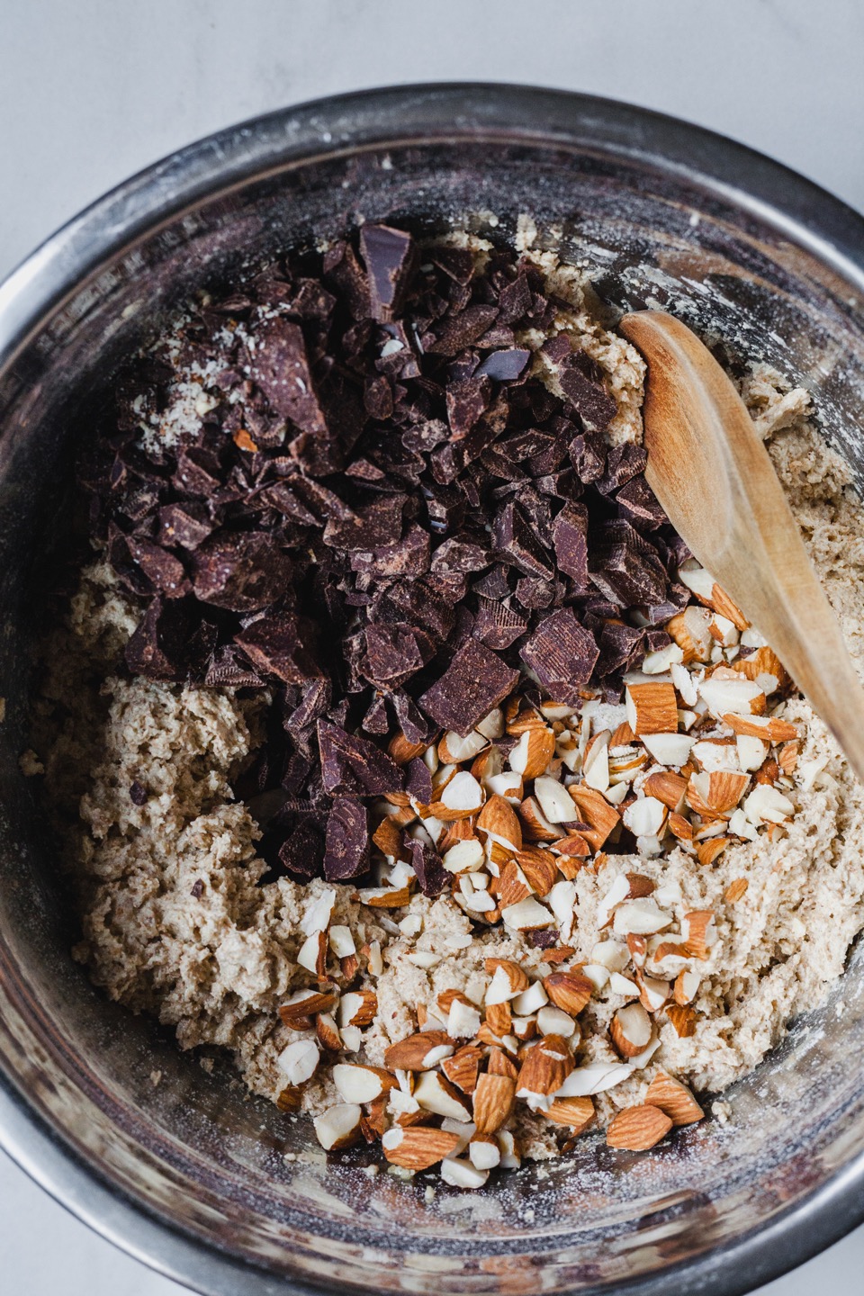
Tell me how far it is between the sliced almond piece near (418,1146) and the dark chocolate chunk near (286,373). 197 mm
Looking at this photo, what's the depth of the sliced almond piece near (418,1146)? 340 mm
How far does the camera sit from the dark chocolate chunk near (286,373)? 308 mm
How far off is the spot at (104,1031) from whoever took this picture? 336 mm
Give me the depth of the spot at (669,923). 345 mm
